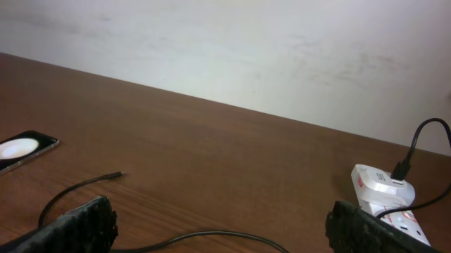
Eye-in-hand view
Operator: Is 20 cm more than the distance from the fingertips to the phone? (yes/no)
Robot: no
